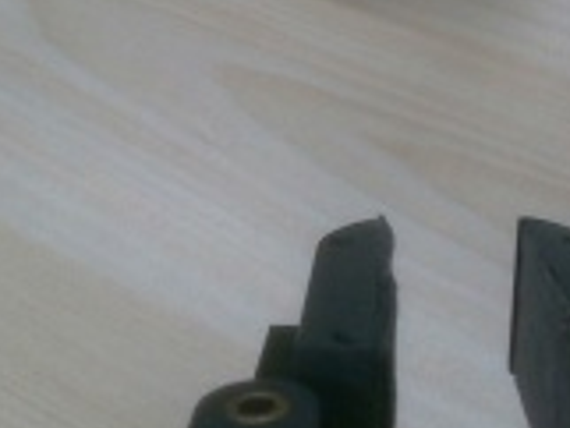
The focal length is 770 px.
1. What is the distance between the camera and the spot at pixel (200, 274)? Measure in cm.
18.8 centimetres.
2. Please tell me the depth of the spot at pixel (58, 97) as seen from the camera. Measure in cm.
22.0 centimetres.
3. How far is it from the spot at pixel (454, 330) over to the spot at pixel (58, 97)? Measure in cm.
12.5 centimetres.
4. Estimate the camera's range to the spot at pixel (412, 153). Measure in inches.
7.5 inches.
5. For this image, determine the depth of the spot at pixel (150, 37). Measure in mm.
223 millimetres.
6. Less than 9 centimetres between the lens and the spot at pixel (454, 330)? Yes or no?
No.
